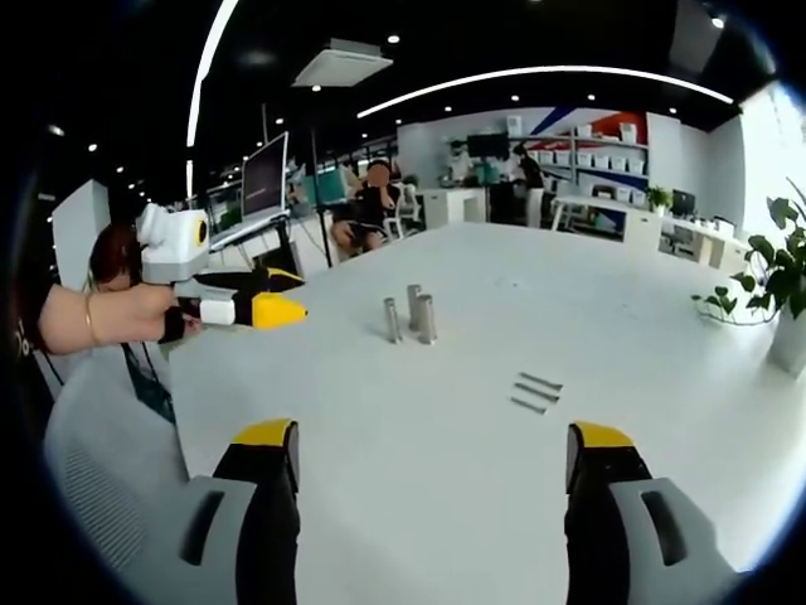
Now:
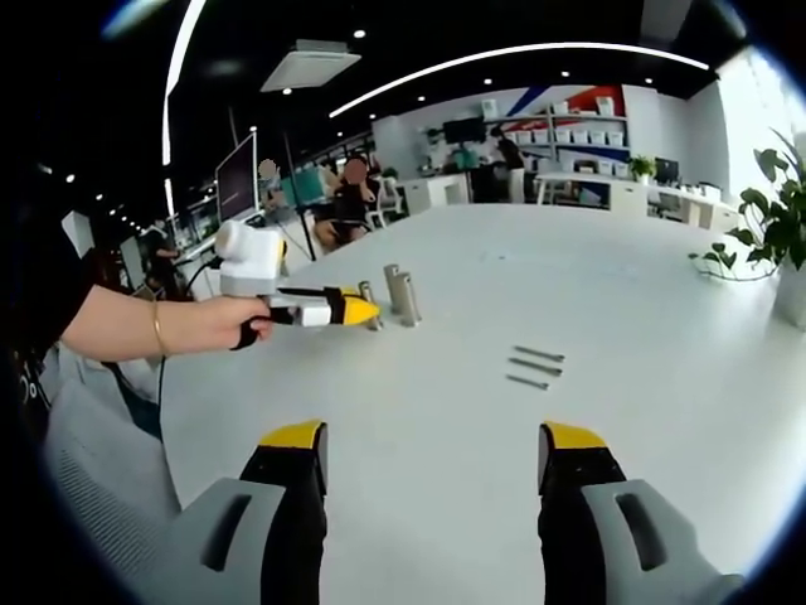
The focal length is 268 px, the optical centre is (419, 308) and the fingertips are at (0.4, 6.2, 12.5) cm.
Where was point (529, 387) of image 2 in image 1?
[529, 411]
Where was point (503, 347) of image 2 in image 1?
[510, 372]
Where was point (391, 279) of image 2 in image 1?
[412, 298]
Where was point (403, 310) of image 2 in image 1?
[421, 328]
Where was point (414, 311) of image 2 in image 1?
[432, 330]
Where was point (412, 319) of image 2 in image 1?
[429, 337]
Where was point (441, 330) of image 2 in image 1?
[455, 350]
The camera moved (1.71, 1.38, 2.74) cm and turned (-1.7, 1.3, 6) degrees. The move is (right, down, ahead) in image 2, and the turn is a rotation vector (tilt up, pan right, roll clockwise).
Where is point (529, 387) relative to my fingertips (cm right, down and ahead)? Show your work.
In image 1: (529, 411)
Lens distortion: too large to triangulate
Estimated depth ~ 21.1 cm
Right of the camera ~ 9.5 cm
Down from the camera ~ 6.9 cm
Offset = (right, down, depth) - fingertips = (9.5, 6.9, 21.1) - (0.4, 6.2, 12.5) = (9.1, 0.7, 8.6) cm
Would closing now pinch that exact spot? no
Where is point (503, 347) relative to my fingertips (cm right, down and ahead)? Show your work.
In image 1: (510, 372)
Lens distortion: small
With the camera's turn undone = (510, 372) rotated by (1.7, -1.3, -6) degrees = (508, 354)
Parallax in y = 354 - 347 = 7 px, too small to triangulate
Estimated depth ~ 26.5 cm
Right of the camera ~ 8.7 cm
Down from the camera ~ 4.0 cm
Offset = (right, down, depth) - fingertips = (8.7, 4.0, 26.5) - (0.4, 6.2, 12.5) = (8.3, -2.2, 14.0) cm
Would closing now pinch that exact spot? no
